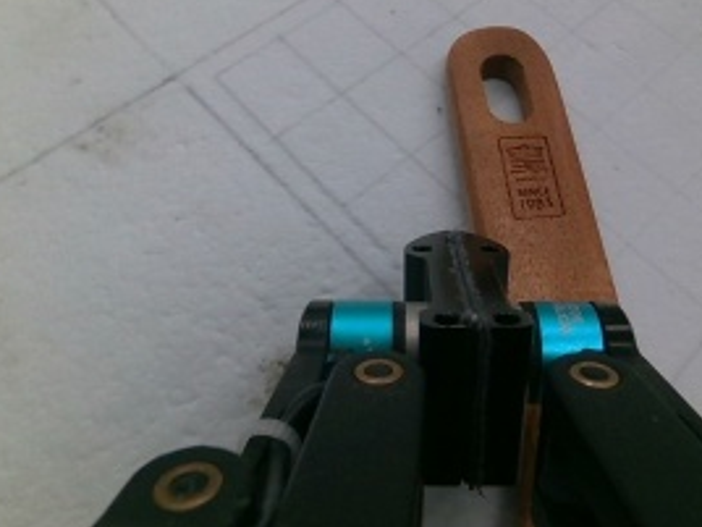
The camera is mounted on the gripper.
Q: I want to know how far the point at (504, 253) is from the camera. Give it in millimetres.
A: 90 mm.
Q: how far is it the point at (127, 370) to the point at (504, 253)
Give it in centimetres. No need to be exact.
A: 7 cm.
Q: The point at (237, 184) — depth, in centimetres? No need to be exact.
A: 12 cm.
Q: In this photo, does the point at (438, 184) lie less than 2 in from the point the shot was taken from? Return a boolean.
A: False
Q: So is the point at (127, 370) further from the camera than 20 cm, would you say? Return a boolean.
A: False
